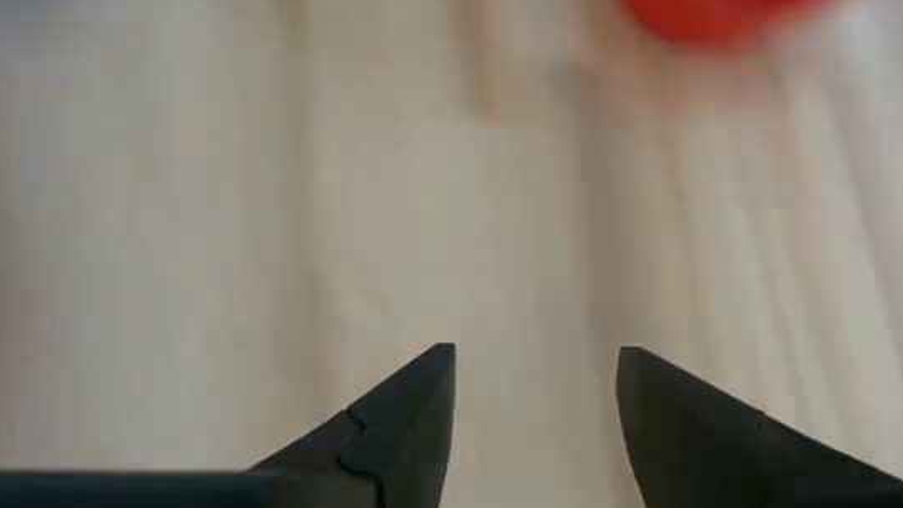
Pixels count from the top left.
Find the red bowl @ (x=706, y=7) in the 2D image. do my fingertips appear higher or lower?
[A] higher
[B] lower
B

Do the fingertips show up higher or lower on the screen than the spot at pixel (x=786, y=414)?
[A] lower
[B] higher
B

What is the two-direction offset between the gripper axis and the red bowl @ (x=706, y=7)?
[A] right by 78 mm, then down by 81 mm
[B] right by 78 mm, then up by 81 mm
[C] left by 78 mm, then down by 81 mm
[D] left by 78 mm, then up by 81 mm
B

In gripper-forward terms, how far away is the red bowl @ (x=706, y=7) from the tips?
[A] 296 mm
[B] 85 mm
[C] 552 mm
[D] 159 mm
D

